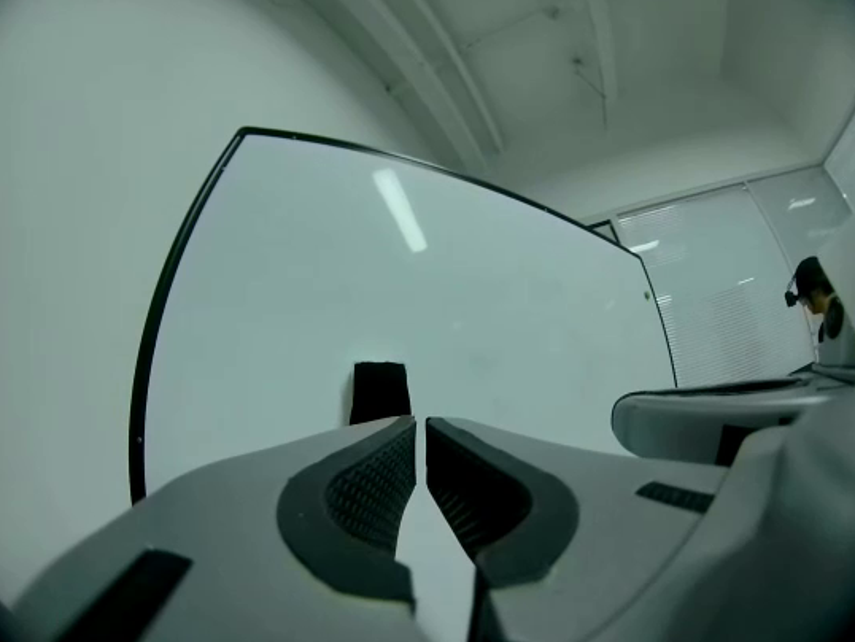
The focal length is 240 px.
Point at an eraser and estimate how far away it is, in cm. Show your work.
Position in the image: (379, 393)
Opposite edges: (352, 392), (407, 392)
Apparent size = 407 - 352 = 55 px
Physical size ≈ 5.4 cm
Depth = focal length × physical size / apparent size = 240 × 5.4 / 55 = 23.6 cm
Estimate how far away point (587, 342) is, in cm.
39.3
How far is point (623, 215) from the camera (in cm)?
140.5
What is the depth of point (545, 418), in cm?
30.4
